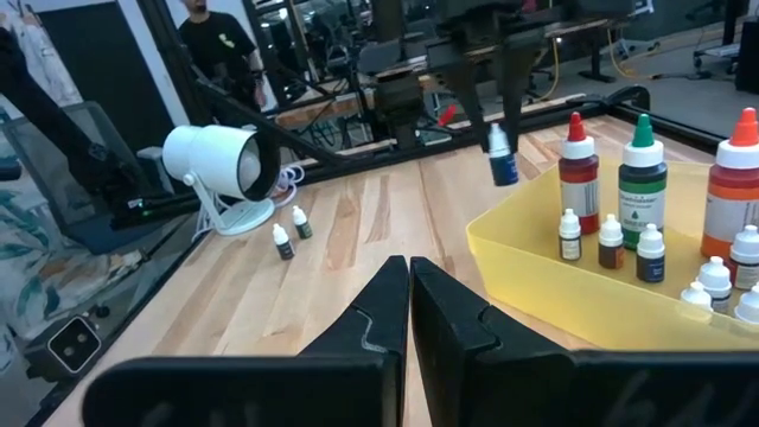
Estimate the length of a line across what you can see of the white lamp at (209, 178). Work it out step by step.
Physical span: about 16.0 cm
Edges: (169, 174), (273, 186)
Apparent span = sqrt((273 - 169)^2 + (186 - 174)^2) = 105 px
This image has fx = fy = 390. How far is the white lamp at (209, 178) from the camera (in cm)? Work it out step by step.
Depth = focal length * physical span / apparent span = 390 * 16.0 / 105 = 59.4 cm
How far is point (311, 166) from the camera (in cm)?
78.0
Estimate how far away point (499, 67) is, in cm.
27.6
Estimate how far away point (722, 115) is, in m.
2.554
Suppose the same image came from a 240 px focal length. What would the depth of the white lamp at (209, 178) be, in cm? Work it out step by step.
Depth = focal length * physical span / apparent span = 240 * 16.0 / 105 = 36.6 cm
